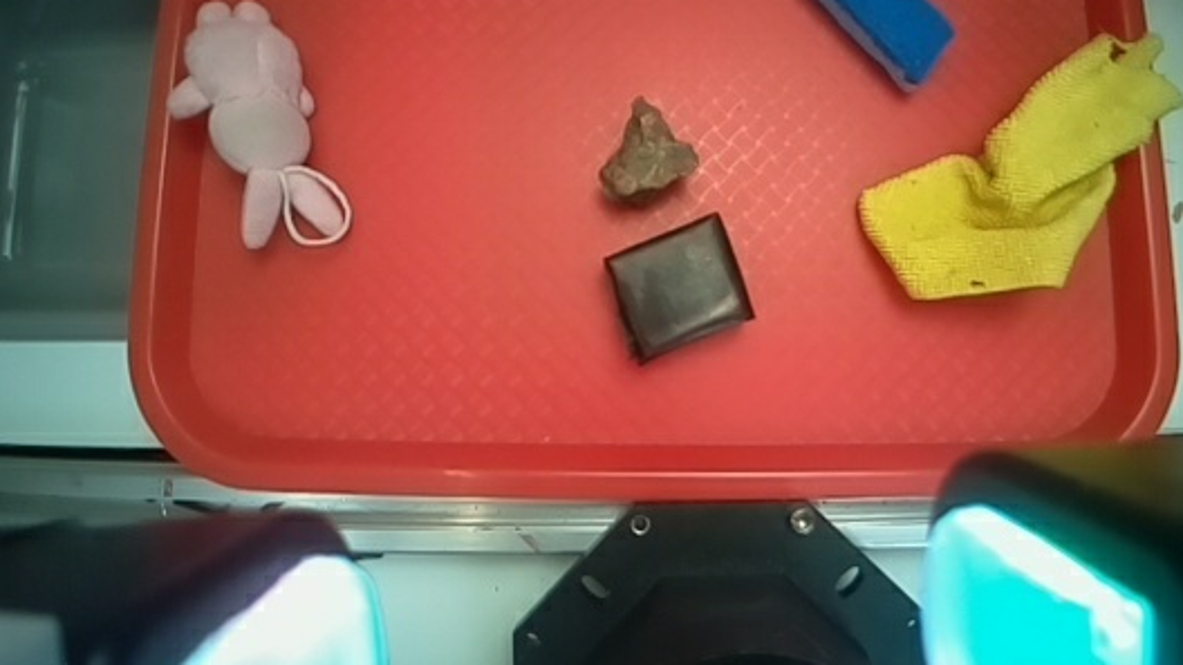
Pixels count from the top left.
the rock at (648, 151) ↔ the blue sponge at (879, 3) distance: 111 mm.
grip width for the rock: 27 mm.
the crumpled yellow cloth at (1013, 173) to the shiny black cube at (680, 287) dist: 134 mm.
